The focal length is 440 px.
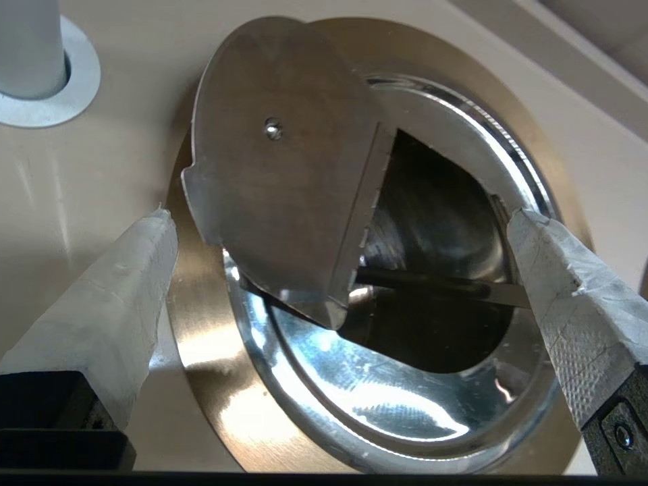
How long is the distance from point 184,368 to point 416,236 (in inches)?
6.08

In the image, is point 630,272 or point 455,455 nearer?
point 455,455

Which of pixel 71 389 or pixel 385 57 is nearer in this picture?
pixel 71 389

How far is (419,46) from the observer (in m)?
0.299

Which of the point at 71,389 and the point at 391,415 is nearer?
the point at 71,389

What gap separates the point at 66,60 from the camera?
210 millimetres

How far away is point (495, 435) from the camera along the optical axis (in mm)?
251

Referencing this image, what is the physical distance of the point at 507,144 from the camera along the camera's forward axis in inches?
12.43

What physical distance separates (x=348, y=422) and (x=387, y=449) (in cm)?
2.7

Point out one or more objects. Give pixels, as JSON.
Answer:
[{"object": "countertop well", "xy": [197, 379]}, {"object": "thin hook-tipped ladle rod", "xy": [446, 287]}, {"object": "stainless lid", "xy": [284, 169]}]

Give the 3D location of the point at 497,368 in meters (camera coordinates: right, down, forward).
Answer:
(0.105, 0.076, 0.267)

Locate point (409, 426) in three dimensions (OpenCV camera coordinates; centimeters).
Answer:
(4.4, 9.5, 22.7)

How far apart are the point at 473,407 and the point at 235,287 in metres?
0.154

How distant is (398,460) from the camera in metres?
0.216

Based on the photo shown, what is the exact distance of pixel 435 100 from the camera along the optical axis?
299 millimetres

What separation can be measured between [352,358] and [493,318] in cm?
10.6

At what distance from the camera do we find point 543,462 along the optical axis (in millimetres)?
264

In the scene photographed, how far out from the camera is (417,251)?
0.265 m
